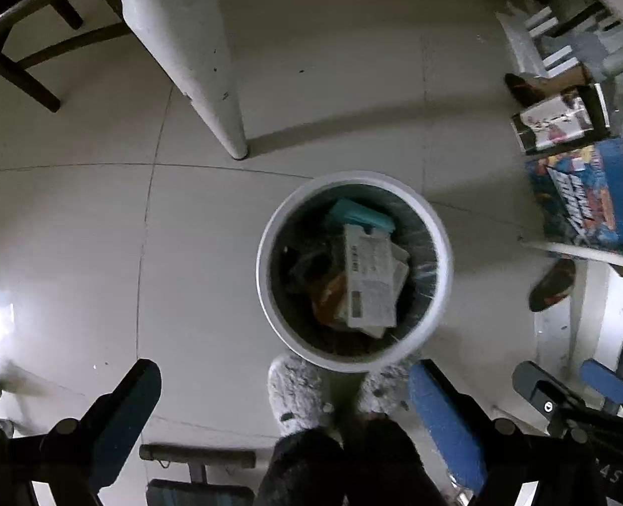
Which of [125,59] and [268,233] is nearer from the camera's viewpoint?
[268,233]

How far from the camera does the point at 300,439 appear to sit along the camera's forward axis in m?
0.509

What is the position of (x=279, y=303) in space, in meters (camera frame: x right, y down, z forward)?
(-0.041, 0.065, 0.391)

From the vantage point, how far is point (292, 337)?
14.31 inches

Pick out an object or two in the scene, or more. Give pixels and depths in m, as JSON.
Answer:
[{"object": "white-rimmed trash bin", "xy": [354, 368], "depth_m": 0.372}, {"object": "tile floor", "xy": [56, 243], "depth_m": 0.573}, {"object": "white table leg", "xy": [201, 59], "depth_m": 0.226}, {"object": "printed medicine carton", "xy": [371, 283], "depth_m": 0.420}]

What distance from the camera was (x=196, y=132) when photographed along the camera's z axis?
2.000ft

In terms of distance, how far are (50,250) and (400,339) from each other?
2.653 feet

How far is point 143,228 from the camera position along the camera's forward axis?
0.599 meters

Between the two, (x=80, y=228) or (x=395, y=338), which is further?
(x=80, y=228)

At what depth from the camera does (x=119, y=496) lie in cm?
57.1

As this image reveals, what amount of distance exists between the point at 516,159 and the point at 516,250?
0.832ft

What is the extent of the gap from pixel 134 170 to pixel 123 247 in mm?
176

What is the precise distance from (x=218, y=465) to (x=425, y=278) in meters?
0.643

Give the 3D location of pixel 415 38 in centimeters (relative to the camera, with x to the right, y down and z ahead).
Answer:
(29.7, -58.8, 65.8)

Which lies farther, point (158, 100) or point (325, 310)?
point (158, 100)

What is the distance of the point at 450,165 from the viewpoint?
66.6 cm

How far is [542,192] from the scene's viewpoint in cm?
66.4

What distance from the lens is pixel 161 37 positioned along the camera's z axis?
6.83 inches
